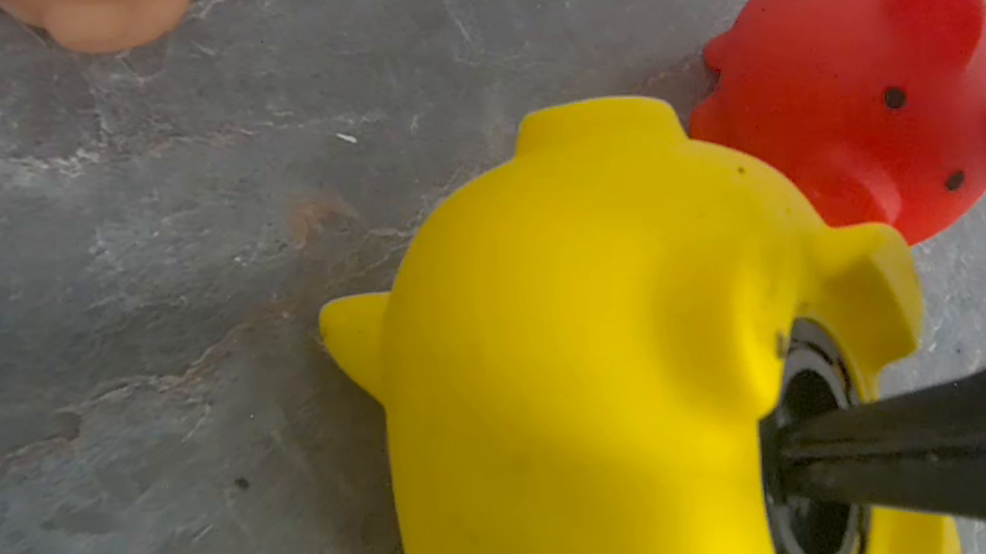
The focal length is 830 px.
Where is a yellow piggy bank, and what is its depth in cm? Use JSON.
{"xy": [626, 306], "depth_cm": 13.1}
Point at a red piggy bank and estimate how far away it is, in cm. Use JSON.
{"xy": [865, 95], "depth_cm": 27.6}
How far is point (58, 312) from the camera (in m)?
0.16
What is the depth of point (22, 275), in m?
0.16
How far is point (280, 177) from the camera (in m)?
0.20
